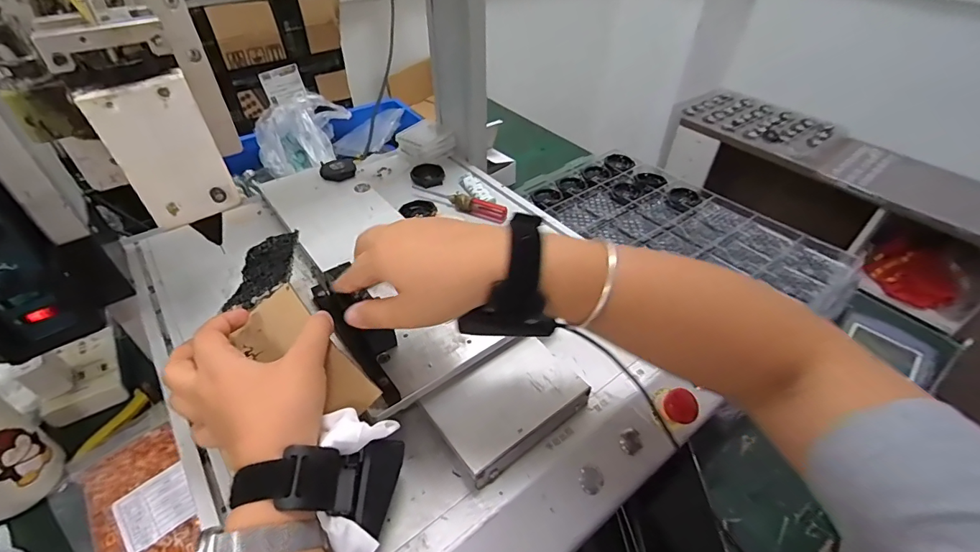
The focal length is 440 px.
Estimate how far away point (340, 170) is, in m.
0.612
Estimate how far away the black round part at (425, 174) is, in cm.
64.8
